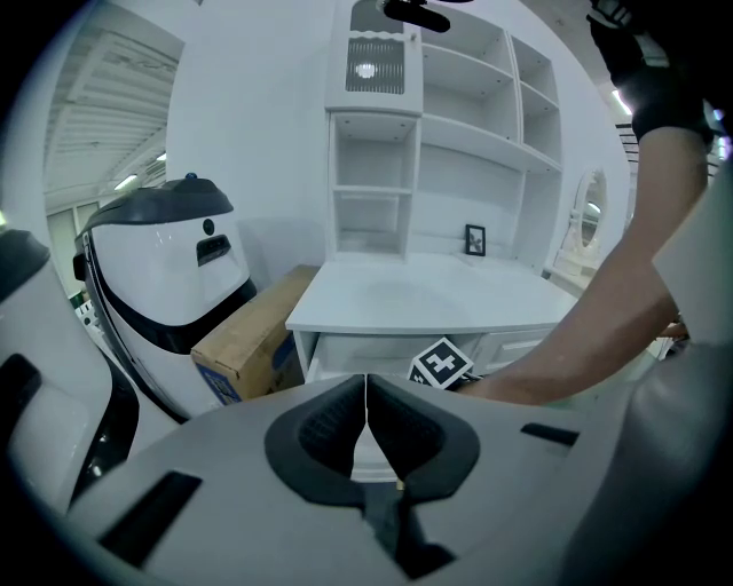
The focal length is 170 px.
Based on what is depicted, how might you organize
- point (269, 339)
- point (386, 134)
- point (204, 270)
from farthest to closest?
point (386, 134) → point (204, 270) → point (269, 339)

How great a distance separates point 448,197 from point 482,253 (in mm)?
343

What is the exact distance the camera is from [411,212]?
54.8 centimetres

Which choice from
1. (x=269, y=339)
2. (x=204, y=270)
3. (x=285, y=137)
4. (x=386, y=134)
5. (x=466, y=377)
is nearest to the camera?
(x=466, y=377)

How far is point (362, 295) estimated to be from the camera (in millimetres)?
399

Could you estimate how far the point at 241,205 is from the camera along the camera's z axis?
0.748m

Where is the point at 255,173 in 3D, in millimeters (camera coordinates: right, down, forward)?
(-548, -592, 684)

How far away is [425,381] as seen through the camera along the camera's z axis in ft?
0.746

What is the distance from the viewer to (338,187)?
511 millimetres

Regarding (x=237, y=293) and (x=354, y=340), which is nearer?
(x=354, y=340)

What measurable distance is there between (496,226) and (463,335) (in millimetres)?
821

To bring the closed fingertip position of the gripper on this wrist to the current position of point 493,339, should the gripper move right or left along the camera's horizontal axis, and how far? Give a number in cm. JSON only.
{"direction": "right", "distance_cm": 26.9}

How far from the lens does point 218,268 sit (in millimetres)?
500

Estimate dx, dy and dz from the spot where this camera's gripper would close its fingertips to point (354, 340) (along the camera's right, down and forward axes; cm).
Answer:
(-3.8, 7.9, 34.6)

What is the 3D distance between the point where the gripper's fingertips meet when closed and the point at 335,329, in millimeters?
202

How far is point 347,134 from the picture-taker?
55.2 centimetres

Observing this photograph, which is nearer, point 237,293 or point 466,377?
point 466,377

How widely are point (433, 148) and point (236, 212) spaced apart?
1.044 m

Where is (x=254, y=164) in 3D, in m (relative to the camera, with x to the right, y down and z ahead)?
(-0.552, -0.636, 0.663)

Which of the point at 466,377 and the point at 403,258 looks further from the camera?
the point at 403,258

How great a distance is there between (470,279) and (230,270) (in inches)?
34.35

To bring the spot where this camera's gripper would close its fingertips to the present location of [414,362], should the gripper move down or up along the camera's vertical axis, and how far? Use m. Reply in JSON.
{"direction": "down", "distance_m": 0.056}

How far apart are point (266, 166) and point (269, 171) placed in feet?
0.105

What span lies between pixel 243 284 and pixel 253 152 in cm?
66.3

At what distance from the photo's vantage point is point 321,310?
0.339m

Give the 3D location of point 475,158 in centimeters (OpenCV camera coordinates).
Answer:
(54.1, -65.5, 64.3)

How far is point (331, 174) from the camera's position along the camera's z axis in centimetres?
49.5
